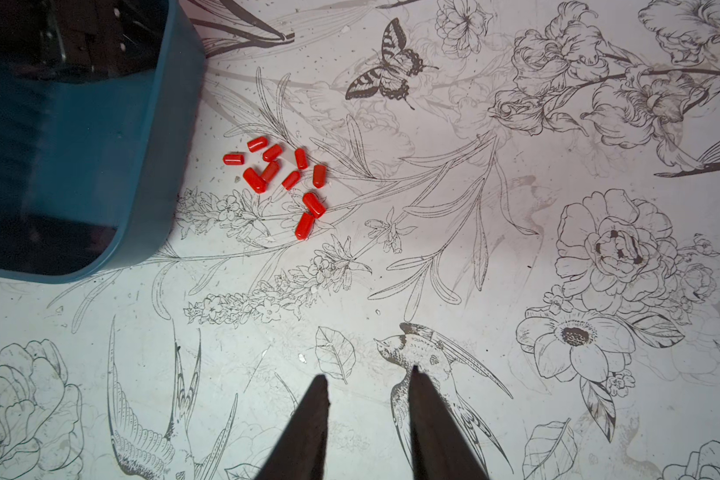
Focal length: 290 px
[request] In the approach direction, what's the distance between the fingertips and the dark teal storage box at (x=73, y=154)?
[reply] 21.5 cm
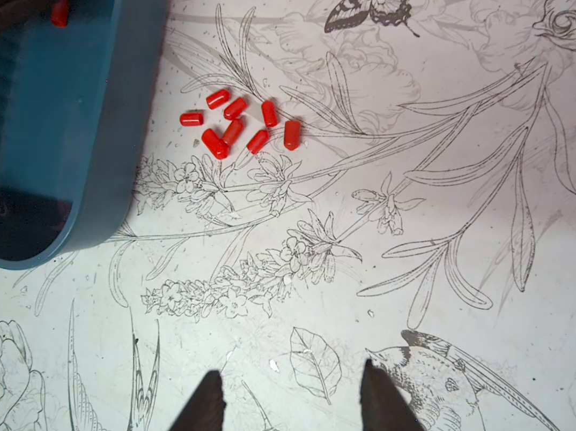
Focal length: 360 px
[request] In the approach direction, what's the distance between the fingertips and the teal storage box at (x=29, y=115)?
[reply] 25.2 cm
